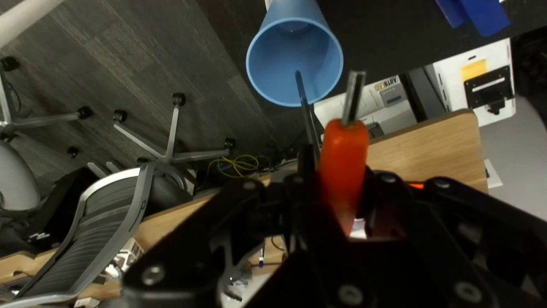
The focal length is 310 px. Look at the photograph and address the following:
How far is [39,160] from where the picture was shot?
2155 millimetres

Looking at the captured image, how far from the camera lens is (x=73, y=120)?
1885mm

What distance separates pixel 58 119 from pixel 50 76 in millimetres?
251

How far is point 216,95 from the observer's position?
5.461 feet

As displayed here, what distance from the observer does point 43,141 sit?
6.661 feet

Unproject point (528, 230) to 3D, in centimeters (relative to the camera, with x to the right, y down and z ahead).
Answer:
(7.5, 2.2, 9.3)

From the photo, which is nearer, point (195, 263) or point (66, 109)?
point (195, 263)

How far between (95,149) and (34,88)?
0.476 metres

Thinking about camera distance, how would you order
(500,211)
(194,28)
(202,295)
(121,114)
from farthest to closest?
(121,114), (194,28), (500,211), (202,295)

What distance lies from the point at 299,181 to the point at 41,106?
2.196 m

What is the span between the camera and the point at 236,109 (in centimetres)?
170.7

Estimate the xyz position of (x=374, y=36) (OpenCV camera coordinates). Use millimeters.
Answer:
(132, -156, 412)

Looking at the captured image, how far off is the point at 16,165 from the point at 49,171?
0.626m

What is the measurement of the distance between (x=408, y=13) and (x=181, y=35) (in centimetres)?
127.9

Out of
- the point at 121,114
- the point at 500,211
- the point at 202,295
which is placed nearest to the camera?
the point at 202,295

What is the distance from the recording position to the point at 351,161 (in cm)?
12.6

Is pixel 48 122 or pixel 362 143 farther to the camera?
pixel 48 122

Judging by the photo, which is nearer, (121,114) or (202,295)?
(202,295)

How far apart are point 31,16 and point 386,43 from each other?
68.7cm

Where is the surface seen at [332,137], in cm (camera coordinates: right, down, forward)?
(2.3, -0.7, 12.5)

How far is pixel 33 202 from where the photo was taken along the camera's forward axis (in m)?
1.813

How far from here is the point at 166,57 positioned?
60.81 inches

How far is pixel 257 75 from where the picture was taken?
1.068ft
